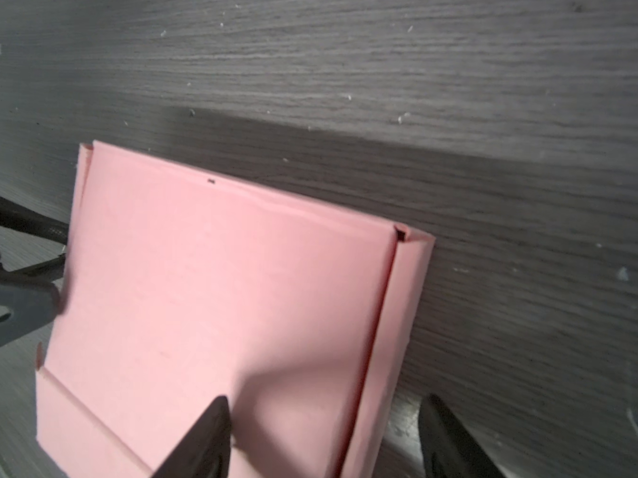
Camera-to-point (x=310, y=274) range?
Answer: about 9.1 cm
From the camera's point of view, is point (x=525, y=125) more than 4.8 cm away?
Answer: yep
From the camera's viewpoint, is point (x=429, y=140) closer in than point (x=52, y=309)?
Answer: yep
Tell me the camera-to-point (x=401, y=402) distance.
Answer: about 12.1 cm
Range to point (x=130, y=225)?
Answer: about 13.2 cm
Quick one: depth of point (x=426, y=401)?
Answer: about 9.0 cm
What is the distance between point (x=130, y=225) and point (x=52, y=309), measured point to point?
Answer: about 5.4 cm
